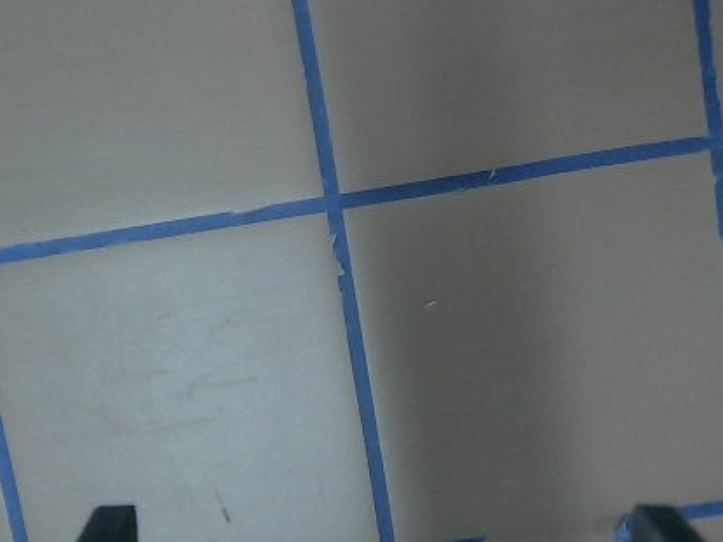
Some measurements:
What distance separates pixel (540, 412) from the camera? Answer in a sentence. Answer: Pixel (540, 412) appears at a camera distance of 534 millimeters.
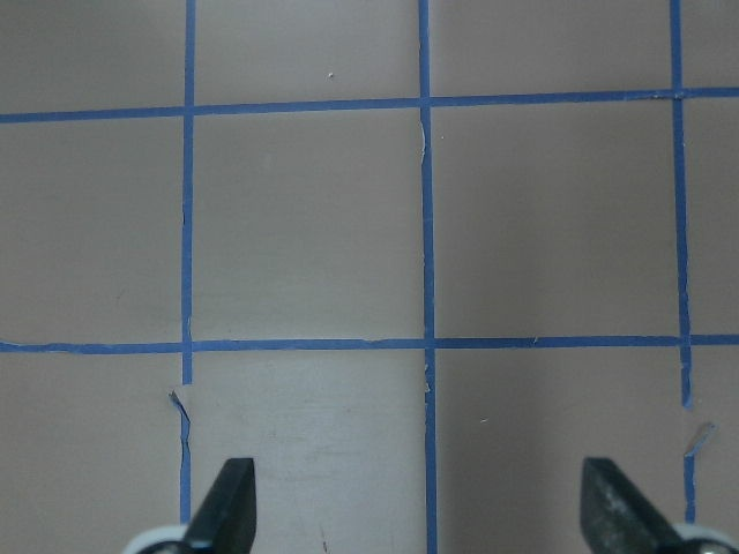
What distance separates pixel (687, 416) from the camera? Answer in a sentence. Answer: Pixel (687, 416) appears at a camera distance of 502 millimeters.
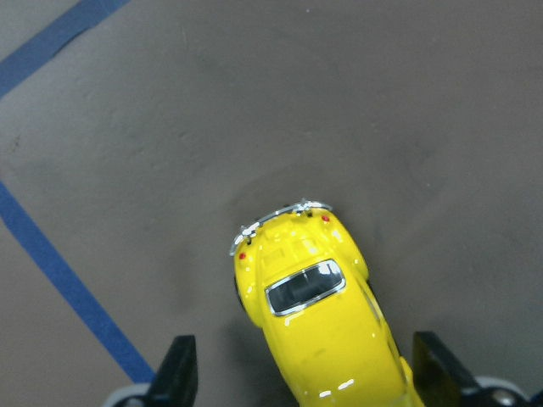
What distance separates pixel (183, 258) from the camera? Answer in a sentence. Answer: Pixel (183, 258) appears at a camera distance of 159 millimeters.
